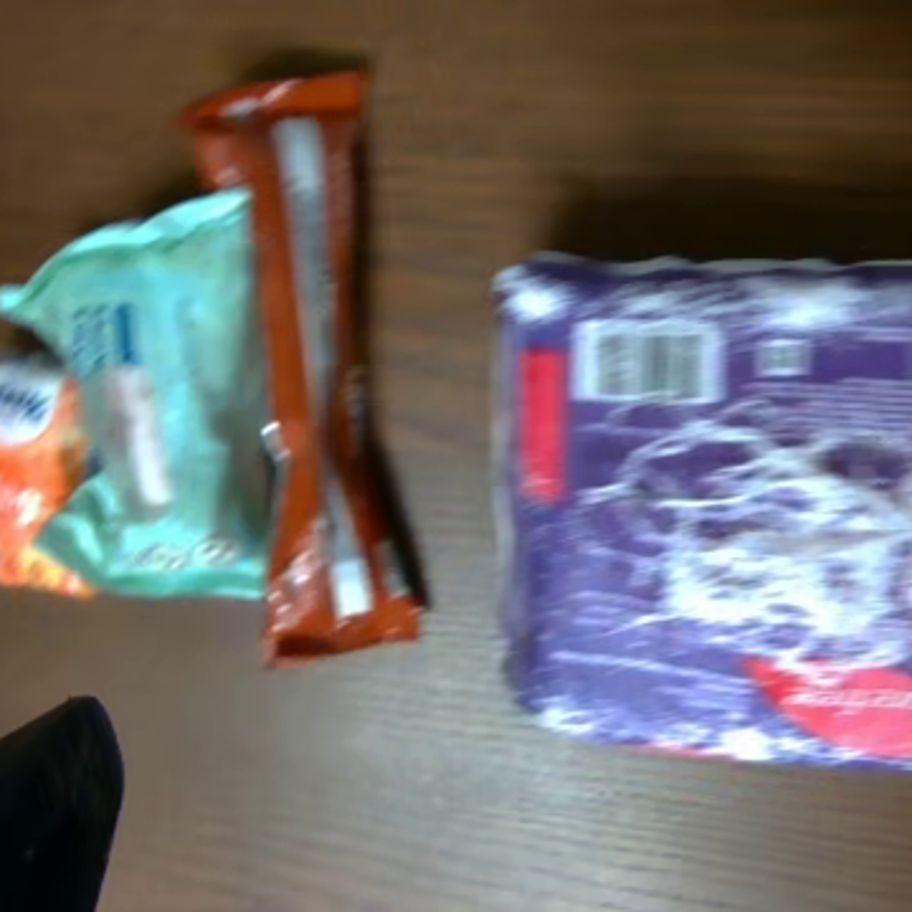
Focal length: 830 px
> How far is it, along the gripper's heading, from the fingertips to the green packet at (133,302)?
5.9 in
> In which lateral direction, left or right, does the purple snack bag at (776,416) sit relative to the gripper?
right
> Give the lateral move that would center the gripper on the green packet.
left by 4.2 in
